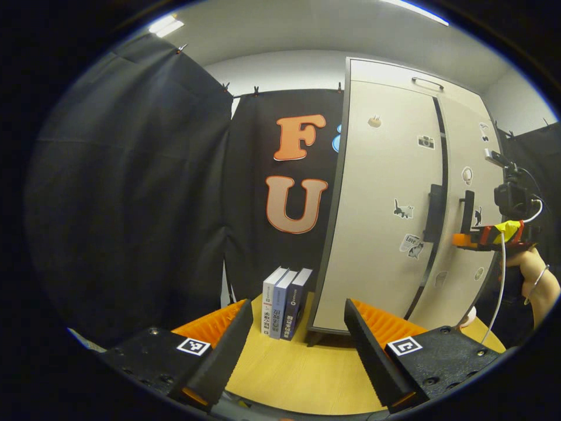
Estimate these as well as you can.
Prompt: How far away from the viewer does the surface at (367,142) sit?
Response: I'd estimate 37.8cm.

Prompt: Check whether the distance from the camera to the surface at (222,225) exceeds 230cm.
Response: No.

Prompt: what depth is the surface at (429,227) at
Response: Estimated at 31.3cm.

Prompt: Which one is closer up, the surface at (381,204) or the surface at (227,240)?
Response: That would be the surface at (381,204).

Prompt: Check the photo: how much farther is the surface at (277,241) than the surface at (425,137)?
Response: Depth difference is 62.1cm.

